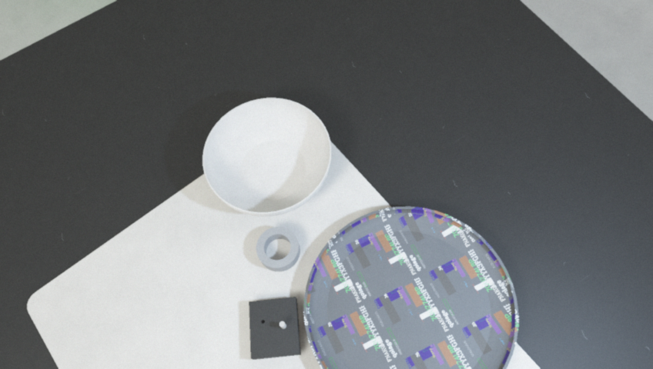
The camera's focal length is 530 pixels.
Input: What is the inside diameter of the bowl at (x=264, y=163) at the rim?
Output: roughly 15 centimetres
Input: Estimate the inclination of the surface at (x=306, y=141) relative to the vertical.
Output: roughly 52°
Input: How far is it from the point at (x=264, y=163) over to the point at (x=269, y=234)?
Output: roughly 11 centimetres
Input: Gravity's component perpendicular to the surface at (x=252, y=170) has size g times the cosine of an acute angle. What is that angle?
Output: roughly 0°
